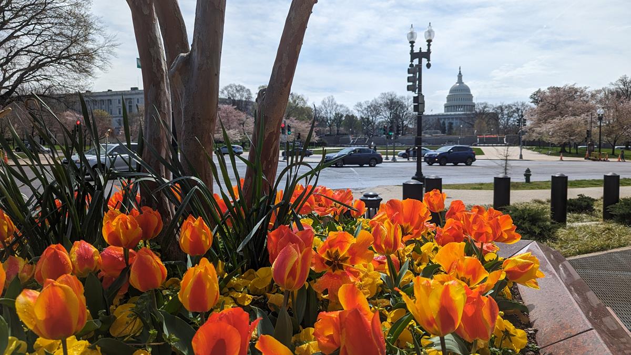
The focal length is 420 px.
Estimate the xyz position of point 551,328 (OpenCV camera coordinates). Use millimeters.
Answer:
(852, 544, 1519)

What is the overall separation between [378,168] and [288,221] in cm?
2616

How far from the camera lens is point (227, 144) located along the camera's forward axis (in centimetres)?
159

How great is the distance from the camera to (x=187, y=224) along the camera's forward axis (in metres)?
1.18

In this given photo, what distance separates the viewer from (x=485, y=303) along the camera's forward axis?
832 mm

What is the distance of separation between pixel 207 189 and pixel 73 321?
0.74 meters

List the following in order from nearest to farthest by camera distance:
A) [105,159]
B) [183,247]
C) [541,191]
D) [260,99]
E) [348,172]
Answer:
[183,247] < [105,159] < [260,99] < [541,191] < [348,172]

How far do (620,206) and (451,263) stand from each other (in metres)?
7.26

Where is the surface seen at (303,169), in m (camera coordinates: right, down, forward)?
(-0.60, -0.41, 20.56)

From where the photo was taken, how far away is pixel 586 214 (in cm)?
771

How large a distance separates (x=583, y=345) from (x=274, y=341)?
1149mm

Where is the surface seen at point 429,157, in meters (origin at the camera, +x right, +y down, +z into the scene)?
(8.58, -1.51, 31.77)

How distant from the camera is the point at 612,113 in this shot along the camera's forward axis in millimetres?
51031

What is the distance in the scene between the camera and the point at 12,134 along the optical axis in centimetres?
151

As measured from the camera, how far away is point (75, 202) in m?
1.63

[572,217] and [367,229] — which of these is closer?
[367,229]

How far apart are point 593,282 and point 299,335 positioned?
12.8ft

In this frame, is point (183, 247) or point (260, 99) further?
point (260, 99)

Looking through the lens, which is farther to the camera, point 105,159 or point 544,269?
point 544,269

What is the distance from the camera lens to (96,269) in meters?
1.18

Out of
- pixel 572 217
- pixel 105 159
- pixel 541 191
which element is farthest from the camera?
pixel 541 191

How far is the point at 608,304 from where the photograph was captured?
3.35m

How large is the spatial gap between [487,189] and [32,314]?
13862mm
